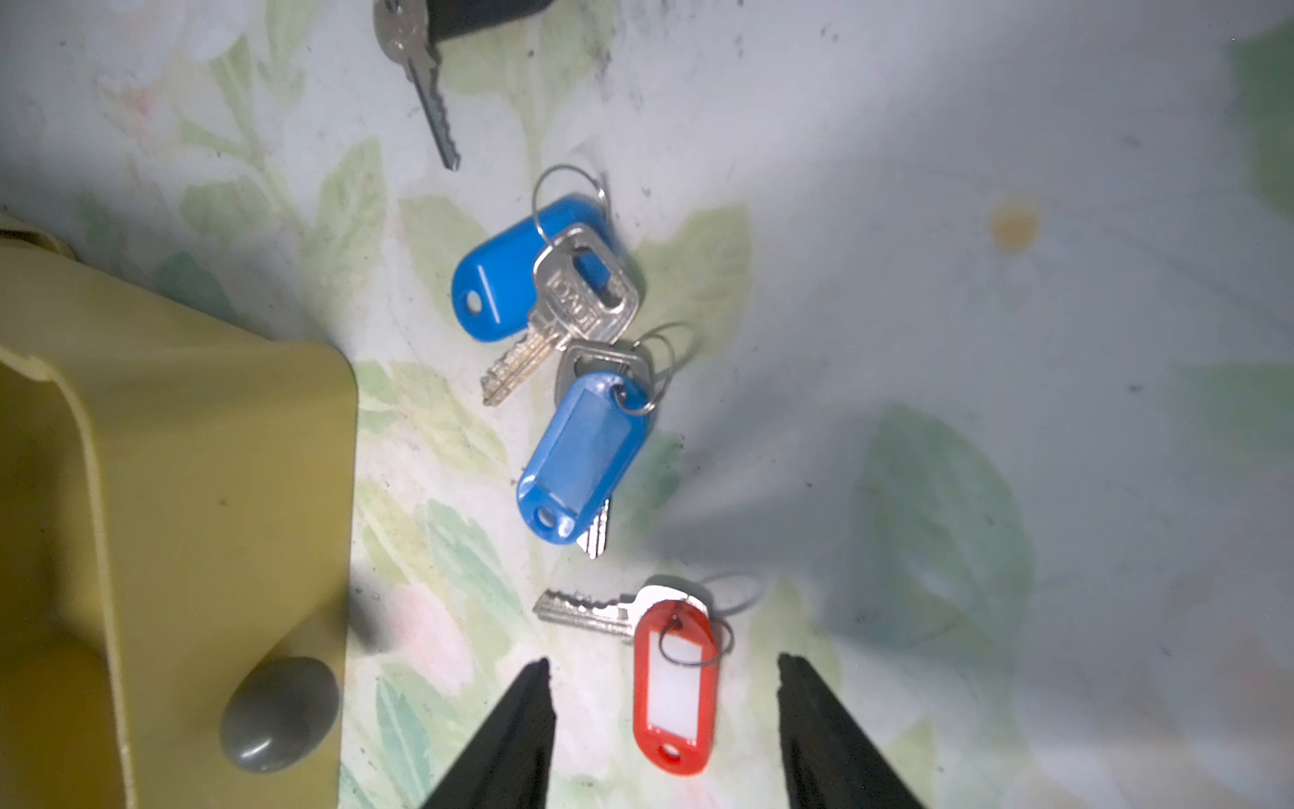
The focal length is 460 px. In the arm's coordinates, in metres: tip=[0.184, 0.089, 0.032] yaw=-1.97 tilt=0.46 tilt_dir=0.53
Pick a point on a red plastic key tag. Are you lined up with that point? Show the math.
Red plastic key tag: at (676, 689)
Going straight down, the gripper lands at: (685, 620)
Error right in the picture ≈ -0.003 m
Error up in the picture ≈ -0.020 m
Picture right, in the arm's axes = (cos(yaw), sin(yaw)) = (cos(-1.97), sin(-1.97)) = (-0.389, -0.921)
Picture up, in the arm's axes = (-sin(yaw), cos(yaw)) = (0.921, -0.389)
Move = error right * picture right + error up * picture up = -0.003 * (-0.389, -0.921) + (-0.020) * (0.921, -0.389) = (-0.017, 0.011) m
Goal = tip + move = (0.184, 0.089) + (-0.017, 0.011) = (0.167, 0.100) m
Distance to move = sqrt((-0.017)^2 + 0.011^2) = 0.02025 m
Lined up (within 0.02 m)? 0.02025 >= 0.02, so no
